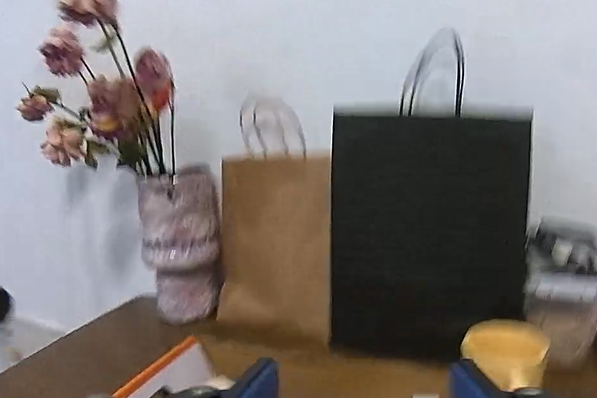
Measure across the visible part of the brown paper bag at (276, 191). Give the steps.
Physical size ≈ 35.8 cm
Endpoints: (272, 331), (279, 101)
Size in the image = √((279 - 272)² + (331 - 101)²) = 230 px
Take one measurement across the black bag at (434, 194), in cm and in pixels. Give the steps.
Physical size ≈ 24.9 cm
Endpoints: (331, 191), (528, 197)
Size in the image = √((528 - 331)² + (197 - 191)²) = 197 px
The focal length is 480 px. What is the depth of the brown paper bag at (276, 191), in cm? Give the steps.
Distance from the camera = focal length · physical size / size in the image = 480 · 35.8 / 230 = 74.7 cm
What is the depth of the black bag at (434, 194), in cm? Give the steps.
Distance from the camera = focal length · physical size / size in the image = 480 · 24.9 / 197 = 60.7 cm
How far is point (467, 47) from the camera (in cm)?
62.1
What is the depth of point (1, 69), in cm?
88.3
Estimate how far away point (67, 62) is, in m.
0.604
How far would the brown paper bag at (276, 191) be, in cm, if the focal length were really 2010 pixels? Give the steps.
Distance from the camera = focal length · physical size / size in the image = 2010 · 35.8 / 230 = 312.9 cm
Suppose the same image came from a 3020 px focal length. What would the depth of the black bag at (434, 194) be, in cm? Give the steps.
Distance from the camera = focal length · physical size / size in the image = 3020 · 24.9 / 197 = 381.7 cm
